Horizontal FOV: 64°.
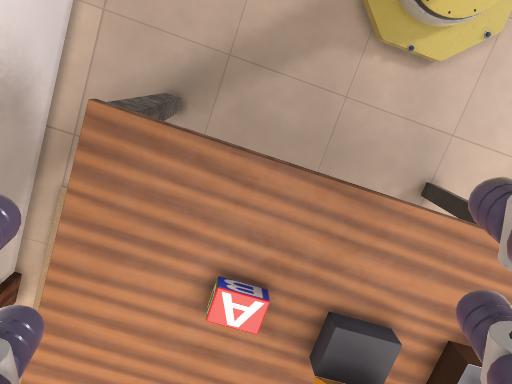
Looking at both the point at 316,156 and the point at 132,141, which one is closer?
the point at 132,141

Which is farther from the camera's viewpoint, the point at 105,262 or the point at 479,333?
the point at 105,262

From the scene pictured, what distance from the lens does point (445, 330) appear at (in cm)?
90.0

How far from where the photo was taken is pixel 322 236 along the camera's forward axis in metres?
0.825

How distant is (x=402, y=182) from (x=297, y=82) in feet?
1.877

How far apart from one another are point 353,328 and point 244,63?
0.995m

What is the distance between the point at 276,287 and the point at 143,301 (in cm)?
27.6

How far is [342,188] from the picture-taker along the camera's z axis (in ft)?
2.628

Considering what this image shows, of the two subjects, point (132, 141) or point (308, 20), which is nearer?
point (132, 141)

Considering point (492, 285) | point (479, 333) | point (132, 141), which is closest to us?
point (479, 333)

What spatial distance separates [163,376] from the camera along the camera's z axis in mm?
888

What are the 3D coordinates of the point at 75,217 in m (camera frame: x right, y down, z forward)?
(-0.347, 0.049, 0.784)

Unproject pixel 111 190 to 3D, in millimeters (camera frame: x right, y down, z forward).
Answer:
(-275, -3, 774)

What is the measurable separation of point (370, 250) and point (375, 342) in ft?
0.608

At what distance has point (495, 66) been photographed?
151.1 centimetres

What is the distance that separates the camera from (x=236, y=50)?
1442 millimetres

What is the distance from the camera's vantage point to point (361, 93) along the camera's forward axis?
1.507 metres

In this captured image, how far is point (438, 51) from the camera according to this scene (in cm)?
143.9

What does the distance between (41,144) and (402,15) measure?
4.451 feet

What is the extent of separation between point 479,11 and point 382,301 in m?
1.021

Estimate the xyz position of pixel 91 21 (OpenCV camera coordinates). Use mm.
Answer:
(-561, -581, 1390)

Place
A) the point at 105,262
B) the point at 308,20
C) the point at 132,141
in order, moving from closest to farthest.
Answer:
the point at 132,141
the point at 105,262
the point at 308,20

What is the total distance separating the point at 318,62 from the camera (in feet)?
4.820
